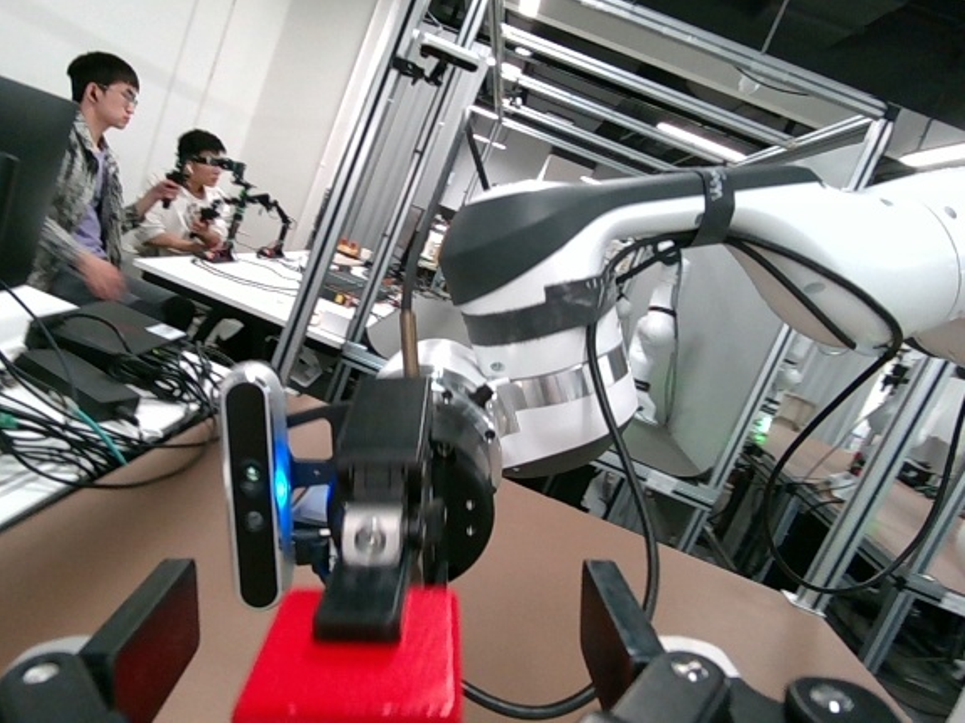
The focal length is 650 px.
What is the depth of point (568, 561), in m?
1.098
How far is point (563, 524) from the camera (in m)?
1.256
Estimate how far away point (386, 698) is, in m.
0.175
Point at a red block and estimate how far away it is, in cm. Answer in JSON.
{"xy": [302, 680], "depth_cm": 18.0}
